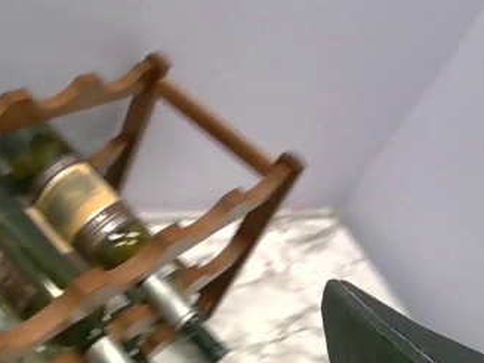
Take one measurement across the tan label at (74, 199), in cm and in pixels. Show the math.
Real size ~ 5.7 cm
Endpoints: (54, 178), (91, 217)
Size in the image = sqrt((91 - 54)**2 + (217 - 178)**2) = 54 px
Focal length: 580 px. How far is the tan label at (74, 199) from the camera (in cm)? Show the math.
Distance from the camera = focal length * real size / size in the image = 580 * 5.7 / 54 = 61.2 cm
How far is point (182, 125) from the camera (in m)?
0.807
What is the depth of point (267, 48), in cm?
76.7
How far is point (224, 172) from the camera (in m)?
0.914
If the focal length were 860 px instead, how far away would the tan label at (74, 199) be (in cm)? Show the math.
Distance from the camera = focal length * real size / size in the image = 860 * 5.7 / 54 = 90.8 cm
